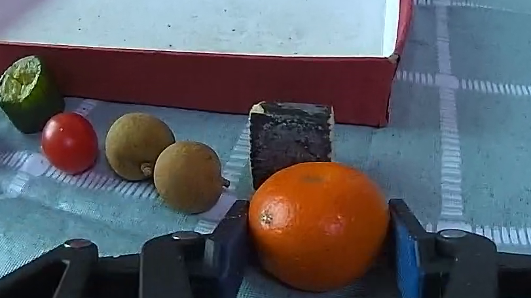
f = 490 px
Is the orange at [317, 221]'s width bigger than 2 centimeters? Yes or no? Yes
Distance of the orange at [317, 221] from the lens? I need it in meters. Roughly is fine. 0.12 meters
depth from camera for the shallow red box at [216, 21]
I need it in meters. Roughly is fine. 0.31 meters
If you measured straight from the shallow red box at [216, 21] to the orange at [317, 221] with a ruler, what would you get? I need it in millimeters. 224 millimeters
